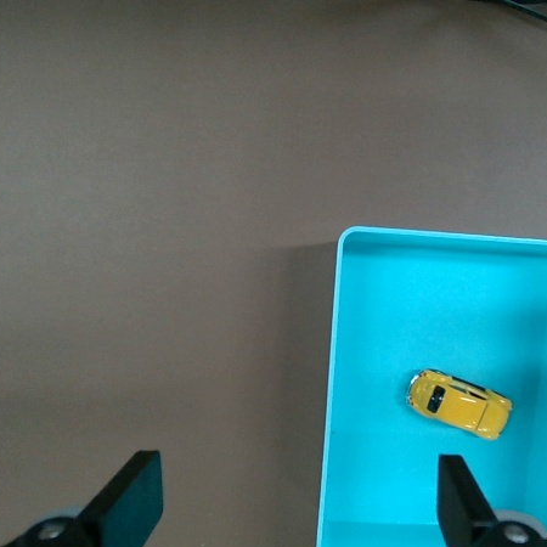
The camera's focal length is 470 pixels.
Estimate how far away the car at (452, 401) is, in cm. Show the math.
Physical span ≈ 10.2 cm
Opposite edges: (410, 385), (506, 421)
Span in pixels = √((506 - 410)² + (421 - 385)²) = 103 px
Distance = focal length × physical span / span in pixels = 470 × 10.2 / 103 = 46.5 cm
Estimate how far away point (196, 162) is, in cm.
45.4
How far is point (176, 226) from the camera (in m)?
0.46
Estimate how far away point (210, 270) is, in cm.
46.6
